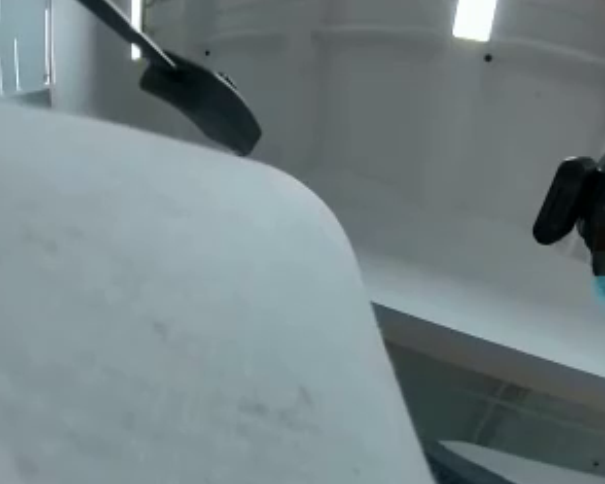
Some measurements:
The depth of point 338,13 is 2.32 metres.
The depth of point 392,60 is 2.18 metres.
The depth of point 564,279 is 1.52 metres.
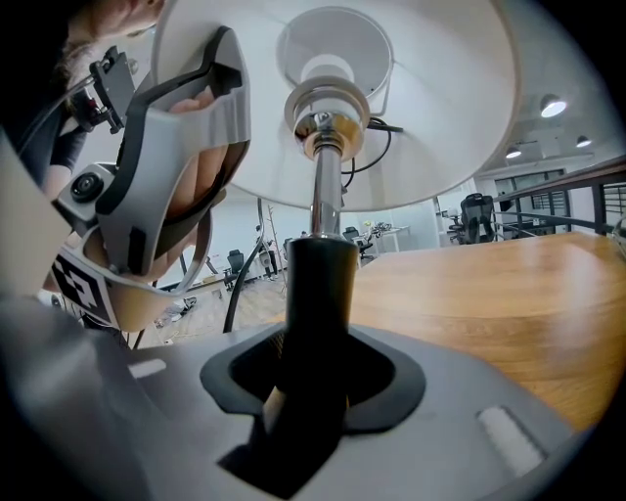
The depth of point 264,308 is 2.26 metres.
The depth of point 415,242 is 2.78 metres.
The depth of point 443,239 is 2.60 metres.
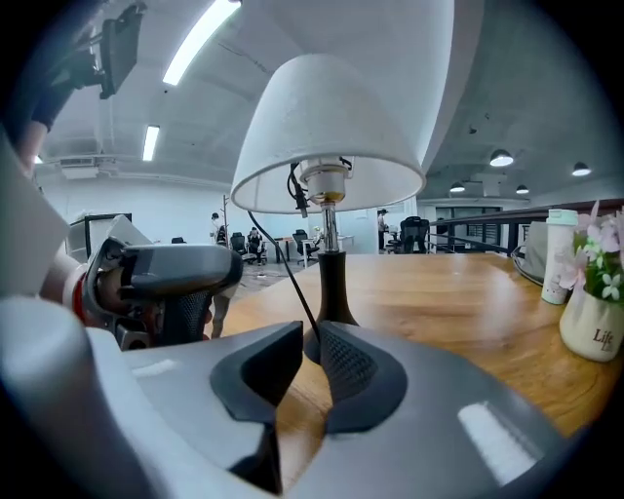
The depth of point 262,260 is 4.48 metres.
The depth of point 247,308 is 0.30 metres.
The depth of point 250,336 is 0.07 metres.
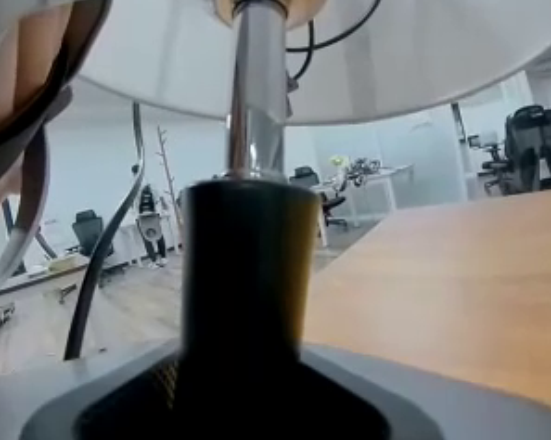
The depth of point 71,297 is 2.91 metres.
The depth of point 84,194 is 3.56 metres.
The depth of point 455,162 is 2.98 metres.
